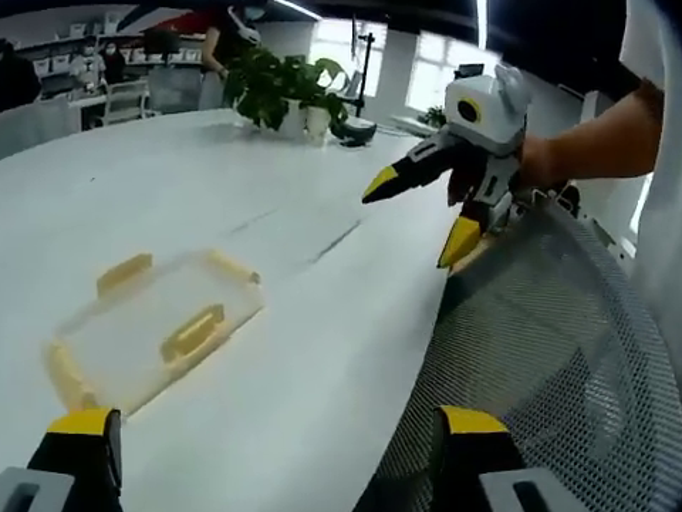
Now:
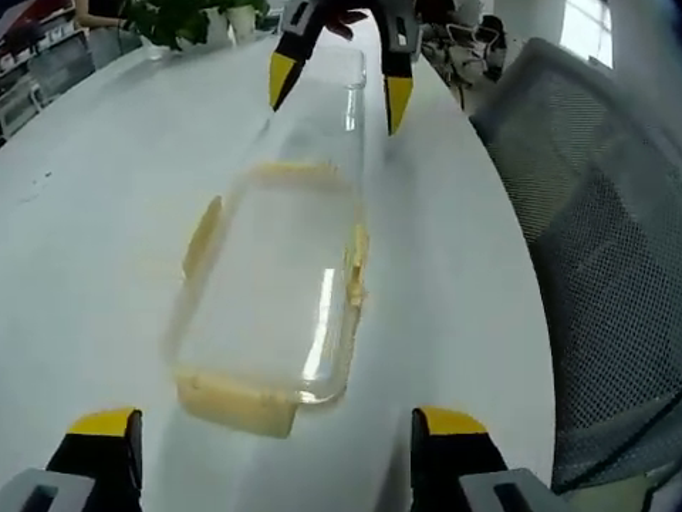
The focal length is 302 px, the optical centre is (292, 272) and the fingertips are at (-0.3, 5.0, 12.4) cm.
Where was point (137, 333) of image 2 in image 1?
[57, 309]
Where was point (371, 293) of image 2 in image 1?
[199, 370]
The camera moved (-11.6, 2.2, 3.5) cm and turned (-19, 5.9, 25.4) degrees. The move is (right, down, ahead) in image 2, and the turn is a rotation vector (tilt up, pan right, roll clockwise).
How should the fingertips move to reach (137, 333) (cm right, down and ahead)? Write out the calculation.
Match in image 1: (57, 309)
Lens distortion: too large to triangulate
Depth ≈ 17.8 cm
Right of the camera ≈ -10.3 cm
Down from the camera ≈ 4.0 cm
Offset = (right, down, depth) - fingertips = (-10.3, 4.0, 17.8) - (-0.3, 5.0, 12.4) = (-10.0, -1.0, 5.4) cm
If I closed now, would that point be between the fingertips? no
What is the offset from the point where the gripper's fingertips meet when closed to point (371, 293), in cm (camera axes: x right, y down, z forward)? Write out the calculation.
Match in image 1: (199, 370)
Lens distortion: small
Corrected for the turn = (199, 370) rotated by (19, -5.9, -25.4) degrees = (201, 306)
Disparity in x = 201 - 371 = -170 px
Pixels from centre = 201 - 292 = -91 px
Depth = (focal length · move right - pixels from centre · move ahead) / disparity = (302 · (-11.6) - (-91) · 3.5) / (-170) = (-3503.2 - (-318.5)) / (-170) = -3184.7 / (-170) = 18.7 cm
Right of the camera = (x - centre x) · depth / focal length = (371 - 292) · 18.7 / 302 = 4.9 cm
Down from the camera = (y - centre y) · depth / focal length = (293 - 272) · 18.7 / 302 = 1.3 cm
Offset = (right, down, depth) - fingertips = (4.9, 1.3, 18.7) - (-0.3, 5.0, 12.4) = (5.2, -3.7, 6.3) cm
If I closed now, would that point be between the fingertips? no
